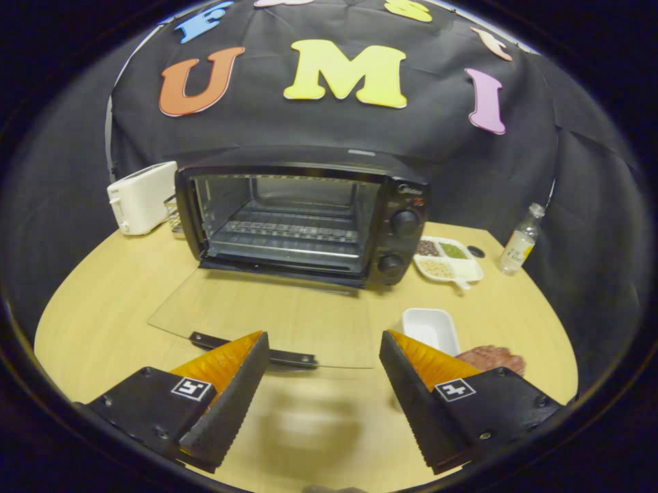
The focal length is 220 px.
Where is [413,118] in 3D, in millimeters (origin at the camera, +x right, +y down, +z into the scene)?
(253, -442, 515)

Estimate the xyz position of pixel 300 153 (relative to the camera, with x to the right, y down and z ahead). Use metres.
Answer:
(-0.047, -0.177, 0.334)

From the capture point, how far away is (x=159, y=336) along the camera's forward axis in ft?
0.71

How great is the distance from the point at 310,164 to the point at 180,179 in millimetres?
187

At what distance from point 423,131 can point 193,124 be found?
2.349 ft

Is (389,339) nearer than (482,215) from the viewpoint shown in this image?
Yes

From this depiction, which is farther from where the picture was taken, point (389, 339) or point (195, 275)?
point (195, 275)

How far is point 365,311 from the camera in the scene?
0.31m

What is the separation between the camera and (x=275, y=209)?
479mm

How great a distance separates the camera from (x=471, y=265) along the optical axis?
0.41m

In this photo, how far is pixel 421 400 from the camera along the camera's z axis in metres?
0.07

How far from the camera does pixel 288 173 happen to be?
0.25 meters

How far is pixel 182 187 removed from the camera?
251 mm

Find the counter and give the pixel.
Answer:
(110, 308)

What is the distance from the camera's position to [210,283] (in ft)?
1.09

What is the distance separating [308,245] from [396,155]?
44.2cm

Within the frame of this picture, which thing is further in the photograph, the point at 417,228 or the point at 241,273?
the point at 241,273

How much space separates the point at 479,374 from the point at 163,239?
0.60 metres
